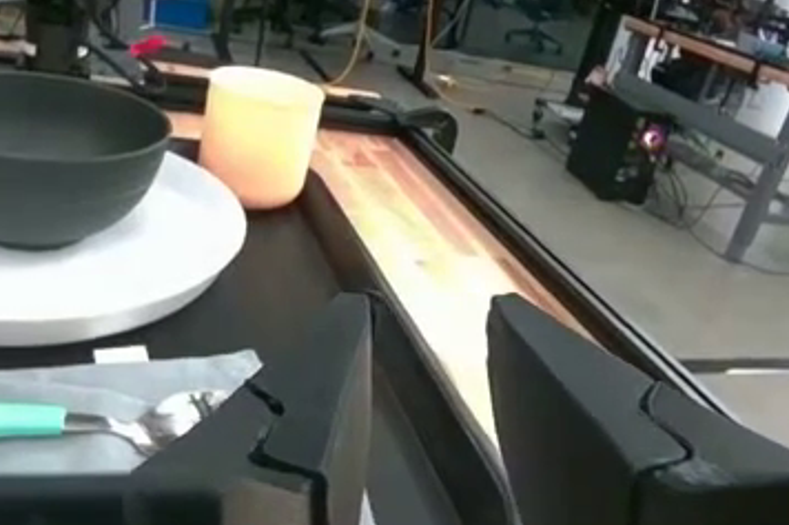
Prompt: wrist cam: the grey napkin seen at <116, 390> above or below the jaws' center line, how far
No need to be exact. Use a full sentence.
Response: The up/down offset of the grey napkin seen at <116, 390> from the tool axis, in the end effector's frame, is 13 centimeters down.

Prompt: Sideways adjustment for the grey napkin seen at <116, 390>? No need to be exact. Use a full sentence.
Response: The arm's lateral step to align the jaws with the grey napkin seen at <116, 390> is 13 centimeters left.

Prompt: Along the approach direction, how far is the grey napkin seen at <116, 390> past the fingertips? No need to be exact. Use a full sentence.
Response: The fingertips would come level with the grey napkin seen at <116, 390> after a forward move of 18 centimeters.

